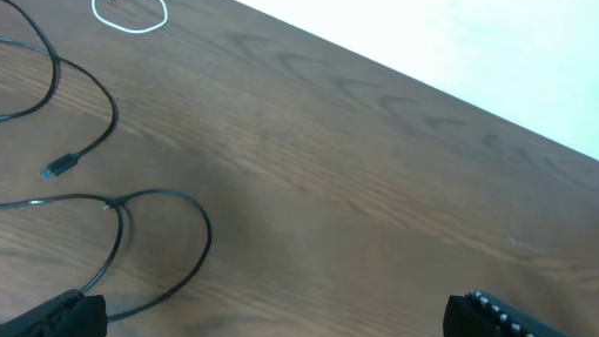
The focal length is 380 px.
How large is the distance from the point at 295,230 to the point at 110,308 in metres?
0.240

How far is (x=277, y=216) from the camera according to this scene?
513mm

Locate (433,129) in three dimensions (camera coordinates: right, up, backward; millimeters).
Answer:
(253, 73, -739)

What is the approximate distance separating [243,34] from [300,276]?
425 millimetres

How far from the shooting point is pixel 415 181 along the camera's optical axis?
2.132 ft

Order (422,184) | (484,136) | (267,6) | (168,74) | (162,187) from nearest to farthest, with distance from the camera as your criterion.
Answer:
(162,187)
(168,74)
(422,184)
(267,6)
(484,136)

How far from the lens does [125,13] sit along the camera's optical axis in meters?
0.585

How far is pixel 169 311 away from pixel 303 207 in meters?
0.223

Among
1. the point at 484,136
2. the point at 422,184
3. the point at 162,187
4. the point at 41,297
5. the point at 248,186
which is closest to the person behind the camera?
the point at 41,297

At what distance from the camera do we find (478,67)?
76.0 cm

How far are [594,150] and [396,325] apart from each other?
2.357 ft

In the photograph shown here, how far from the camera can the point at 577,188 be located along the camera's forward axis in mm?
826

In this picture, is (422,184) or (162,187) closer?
(162,187)

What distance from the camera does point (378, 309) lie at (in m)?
0.503

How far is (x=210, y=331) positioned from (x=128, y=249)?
0.426ft

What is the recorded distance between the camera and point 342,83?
0.700 meters

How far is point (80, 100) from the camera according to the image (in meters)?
0.483

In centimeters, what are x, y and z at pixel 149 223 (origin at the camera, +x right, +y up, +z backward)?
(-17.8, -6.5, -44.0)

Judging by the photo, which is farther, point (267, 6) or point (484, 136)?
point (484, 136)

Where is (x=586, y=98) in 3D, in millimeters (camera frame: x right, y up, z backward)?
(568, 139, -787)

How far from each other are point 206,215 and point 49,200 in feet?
0.576

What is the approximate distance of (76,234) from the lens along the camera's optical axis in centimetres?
40.2

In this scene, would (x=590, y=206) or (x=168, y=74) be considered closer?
(x=168, y=74)
